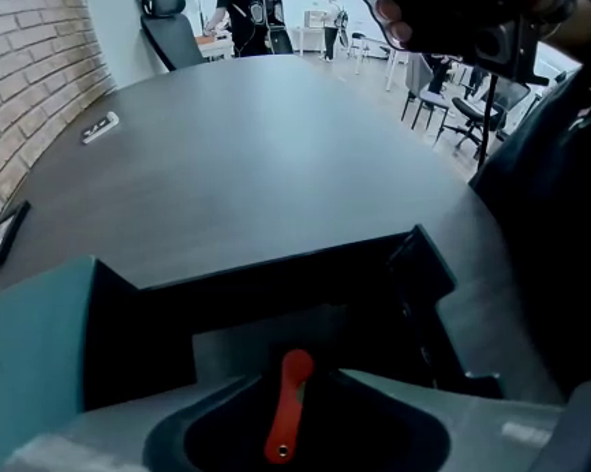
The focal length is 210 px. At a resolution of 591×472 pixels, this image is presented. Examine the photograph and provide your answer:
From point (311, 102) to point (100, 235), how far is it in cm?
36.9

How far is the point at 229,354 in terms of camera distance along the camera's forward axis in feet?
0.429

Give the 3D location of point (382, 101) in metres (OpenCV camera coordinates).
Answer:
(1.057, -1.670, 2.254)

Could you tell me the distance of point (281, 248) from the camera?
0.156m

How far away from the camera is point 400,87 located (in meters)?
2.623

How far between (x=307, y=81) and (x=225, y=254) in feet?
1.594

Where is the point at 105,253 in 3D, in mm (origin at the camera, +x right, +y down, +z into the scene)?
(-171, 10, 146)

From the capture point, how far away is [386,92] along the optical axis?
249.9 cm

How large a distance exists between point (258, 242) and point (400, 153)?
0.226m

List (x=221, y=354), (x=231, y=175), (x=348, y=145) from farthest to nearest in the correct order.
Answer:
(x=348, y=145) > (x=231, y=175) > (x=221, y=354)

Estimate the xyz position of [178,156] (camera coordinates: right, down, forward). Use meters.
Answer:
(-0.144, -0.103, 0.232)

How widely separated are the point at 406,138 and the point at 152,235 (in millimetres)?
352

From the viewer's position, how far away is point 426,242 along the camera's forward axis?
3.89 inches

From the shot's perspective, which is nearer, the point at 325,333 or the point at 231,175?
the point at 325,333

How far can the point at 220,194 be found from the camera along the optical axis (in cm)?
19.0

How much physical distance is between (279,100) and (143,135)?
236 mm

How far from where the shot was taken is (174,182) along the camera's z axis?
0.201 m

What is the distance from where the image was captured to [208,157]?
0.228 metres

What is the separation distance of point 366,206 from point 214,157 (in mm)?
176

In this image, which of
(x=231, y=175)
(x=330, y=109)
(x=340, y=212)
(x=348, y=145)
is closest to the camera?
(x=340, y=212)

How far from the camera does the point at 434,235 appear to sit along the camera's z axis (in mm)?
174

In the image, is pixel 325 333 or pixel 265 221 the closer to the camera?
pixel 325 333

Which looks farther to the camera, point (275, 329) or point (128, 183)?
point (128, 183)
